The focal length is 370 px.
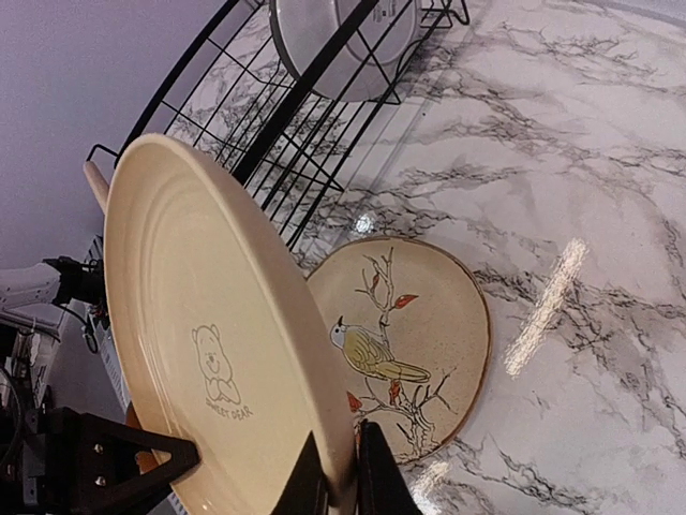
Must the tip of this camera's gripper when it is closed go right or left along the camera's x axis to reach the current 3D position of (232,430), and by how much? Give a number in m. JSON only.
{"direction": "left", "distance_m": 0.049}

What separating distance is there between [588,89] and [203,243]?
0.375 metres

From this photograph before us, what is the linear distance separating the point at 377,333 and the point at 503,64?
1.051 feet

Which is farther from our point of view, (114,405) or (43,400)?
(43,400)

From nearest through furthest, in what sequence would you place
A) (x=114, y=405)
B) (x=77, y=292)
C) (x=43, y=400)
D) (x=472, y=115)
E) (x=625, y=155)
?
(x=625, y=155) → (x=472, y=115) → (x=114, y=405) → (x=77, y=292) → (x=43, y=400)

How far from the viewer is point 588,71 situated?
0.288 m

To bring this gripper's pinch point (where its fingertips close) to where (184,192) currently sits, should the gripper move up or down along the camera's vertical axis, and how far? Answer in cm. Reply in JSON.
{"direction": "up", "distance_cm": 7.6}

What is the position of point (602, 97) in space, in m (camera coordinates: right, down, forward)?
(0.264, -0.155, 0.274)

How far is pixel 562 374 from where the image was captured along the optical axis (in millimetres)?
233

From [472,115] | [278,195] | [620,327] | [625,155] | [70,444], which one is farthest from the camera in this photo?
[278,195]

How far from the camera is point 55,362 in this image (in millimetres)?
759

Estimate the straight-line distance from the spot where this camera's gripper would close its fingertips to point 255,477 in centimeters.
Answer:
7.7

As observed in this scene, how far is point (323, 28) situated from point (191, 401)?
0.319 meters

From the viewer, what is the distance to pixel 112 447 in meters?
0.183

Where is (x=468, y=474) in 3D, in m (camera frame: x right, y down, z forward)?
(0.105, 0.173, 0.242)

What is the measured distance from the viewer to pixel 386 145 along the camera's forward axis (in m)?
0.397

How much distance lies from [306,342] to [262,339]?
56mm

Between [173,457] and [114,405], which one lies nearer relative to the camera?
[173,457]

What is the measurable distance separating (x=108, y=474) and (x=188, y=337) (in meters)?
0.114

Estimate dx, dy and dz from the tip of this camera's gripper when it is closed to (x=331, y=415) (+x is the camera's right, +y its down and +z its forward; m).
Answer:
(-0.003, -0.020, -0.026)

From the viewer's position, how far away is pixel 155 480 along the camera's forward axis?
169mm

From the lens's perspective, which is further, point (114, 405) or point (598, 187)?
point (114, 405)

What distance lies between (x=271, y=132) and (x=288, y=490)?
0.824 ft

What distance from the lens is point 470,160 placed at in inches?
13.23

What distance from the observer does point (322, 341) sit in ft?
0.233

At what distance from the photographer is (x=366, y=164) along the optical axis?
40.3 centimetres

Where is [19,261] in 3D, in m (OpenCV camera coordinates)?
(-0.761, 0.016, 0.668)
